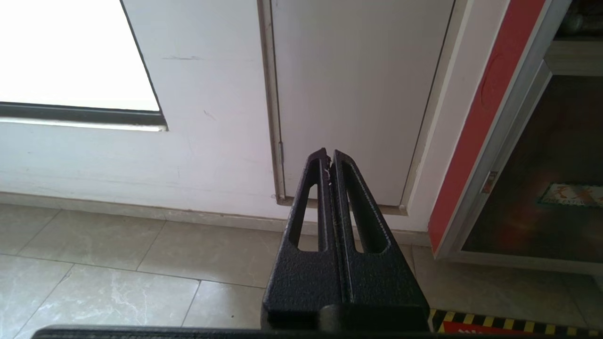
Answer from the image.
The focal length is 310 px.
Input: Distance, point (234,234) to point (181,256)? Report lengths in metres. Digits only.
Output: 0.25
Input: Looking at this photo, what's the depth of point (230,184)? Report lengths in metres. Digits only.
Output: 1.33
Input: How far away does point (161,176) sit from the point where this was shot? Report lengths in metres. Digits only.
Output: 1.36
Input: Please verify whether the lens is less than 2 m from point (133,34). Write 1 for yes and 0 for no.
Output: 1
